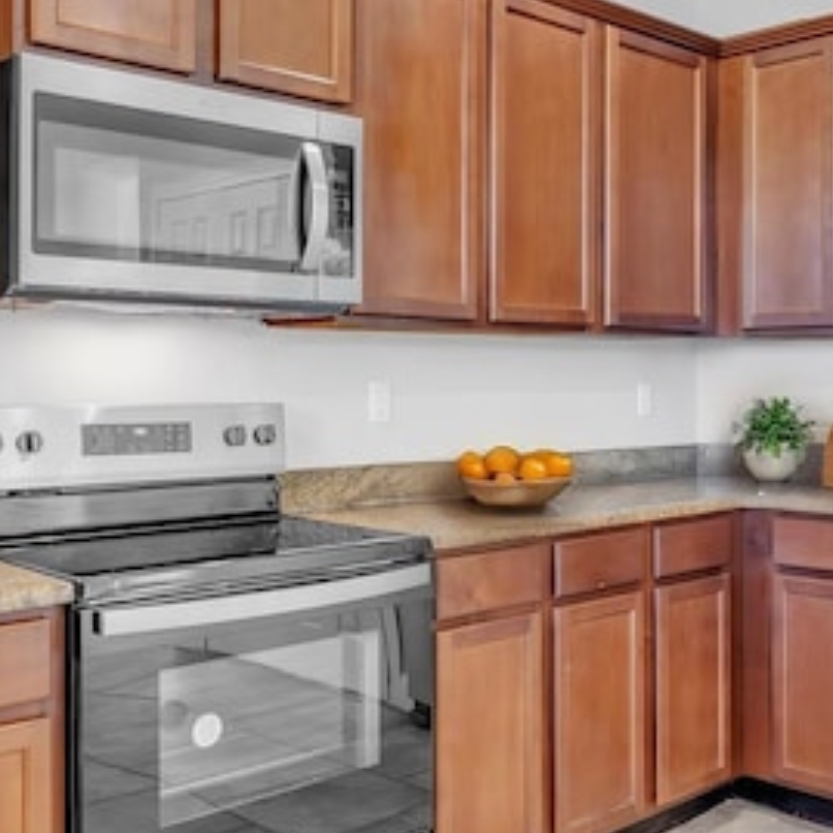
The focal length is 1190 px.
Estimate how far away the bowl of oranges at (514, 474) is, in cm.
326.4
